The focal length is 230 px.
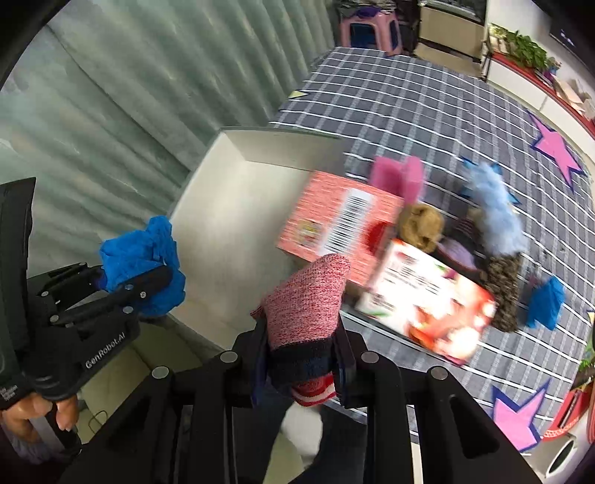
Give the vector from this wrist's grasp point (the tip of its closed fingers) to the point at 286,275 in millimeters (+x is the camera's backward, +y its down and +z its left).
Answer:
(-203, -5, 21)

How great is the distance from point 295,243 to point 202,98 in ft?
2.739

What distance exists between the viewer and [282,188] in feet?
1.223

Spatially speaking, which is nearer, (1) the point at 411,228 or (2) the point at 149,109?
(1) the point at 411,228

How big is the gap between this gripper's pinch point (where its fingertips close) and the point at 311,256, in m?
0.060

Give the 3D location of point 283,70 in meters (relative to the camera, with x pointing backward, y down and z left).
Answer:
(-0.884, -0.923, 0.082)

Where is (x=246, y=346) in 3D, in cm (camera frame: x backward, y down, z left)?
(-8.5, 3.7, 2.1)

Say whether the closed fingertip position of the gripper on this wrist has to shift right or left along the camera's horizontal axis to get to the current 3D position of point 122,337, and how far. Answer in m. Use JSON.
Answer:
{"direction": "left", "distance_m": 0.105}

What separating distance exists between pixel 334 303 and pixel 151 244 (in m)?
0.160

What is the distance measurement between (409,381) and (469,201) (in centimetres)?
34.5

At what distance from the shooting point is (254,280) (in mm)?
344

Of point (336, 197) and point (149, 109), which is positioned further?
point (149, 109)

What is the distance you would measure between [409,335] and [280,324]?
0.606 ft

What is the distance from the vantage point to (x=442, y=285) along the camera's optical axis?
21.7 cm

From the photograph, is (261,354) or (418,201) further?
(418,201)

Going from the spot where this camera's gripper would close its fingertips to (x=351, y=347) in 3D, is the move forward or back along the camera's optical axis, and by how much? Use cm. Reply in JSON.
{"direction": "back", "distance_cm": 4.4}

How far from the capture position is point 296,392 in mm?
92

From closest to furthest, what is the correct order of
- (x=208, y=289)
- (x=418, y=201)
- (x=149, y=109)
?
(x=418, y=201) → (x=208, y=289) → (x=149, y=109)

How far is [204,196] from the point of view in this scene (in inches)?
13.50

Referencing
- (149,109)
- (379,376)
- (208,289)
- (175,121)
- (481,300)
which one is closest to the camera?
(379,376)

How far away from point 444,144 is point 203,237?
46.2 centimetres

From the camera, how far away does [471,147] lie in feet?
0.984

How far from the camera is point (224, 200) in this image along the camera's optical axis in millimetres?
390

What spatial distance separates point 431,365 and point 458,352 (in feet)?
0.224

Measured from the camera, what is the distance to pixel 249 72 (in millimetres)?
749

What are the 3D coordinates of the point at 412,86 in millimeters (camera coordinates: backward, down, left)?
(-362, -369, -249)

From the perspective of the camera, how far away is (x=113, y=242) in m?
0.138
